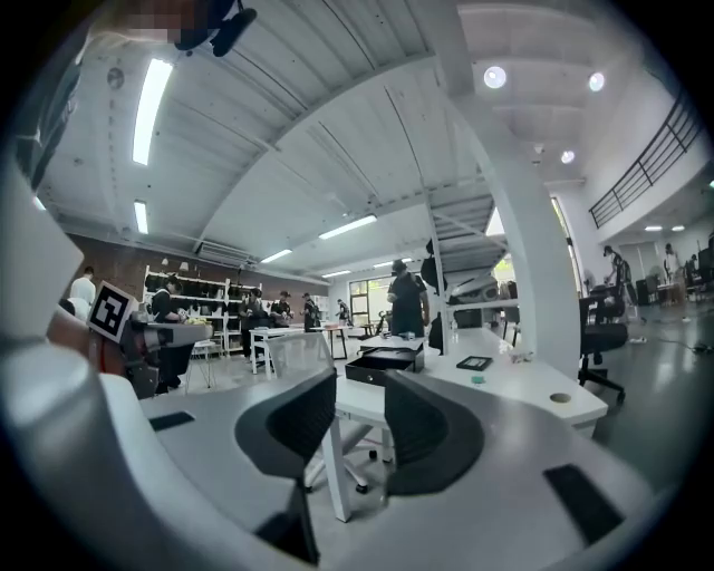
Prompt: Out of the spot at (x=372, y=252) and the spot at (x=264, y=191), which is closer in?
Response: spot at (x=264, y=191)

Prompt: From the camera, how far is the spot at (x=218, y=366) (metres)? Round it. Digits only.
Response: 2.6

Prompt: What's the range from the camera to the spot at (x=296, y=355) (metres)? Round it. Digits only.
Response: 1.0

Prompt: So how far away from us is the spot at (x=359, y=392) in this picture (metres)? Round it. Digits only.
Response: 0.5

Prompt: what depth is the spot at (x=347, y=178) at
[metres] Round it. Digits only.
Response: 2.2

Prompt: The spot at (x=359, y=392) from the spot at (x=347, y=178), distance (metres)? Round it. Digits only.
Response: 2.6

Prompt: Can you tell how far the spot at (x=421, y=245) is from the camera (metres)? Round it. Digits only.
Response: 4.4

